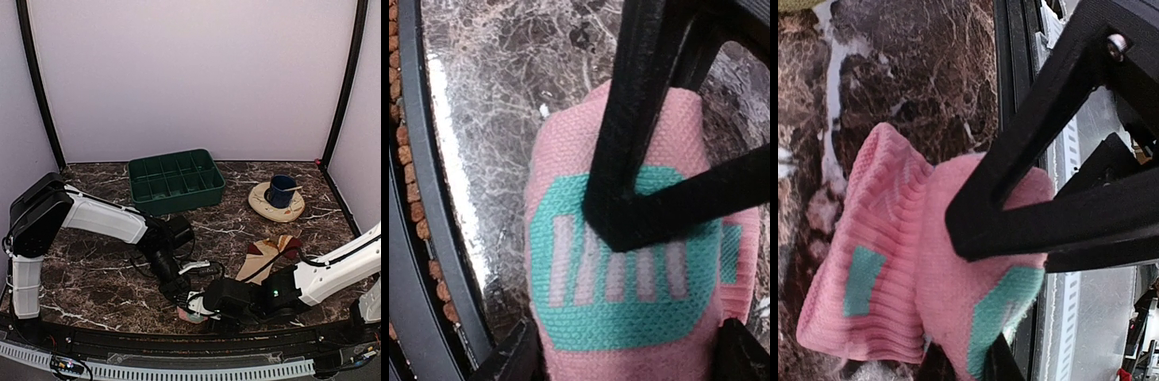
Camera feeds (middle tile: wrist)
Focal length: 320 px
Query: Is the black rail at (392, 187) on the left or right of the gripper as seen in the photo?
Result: Left
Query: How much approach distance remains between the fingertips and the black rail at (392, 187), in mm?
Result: 37 mm
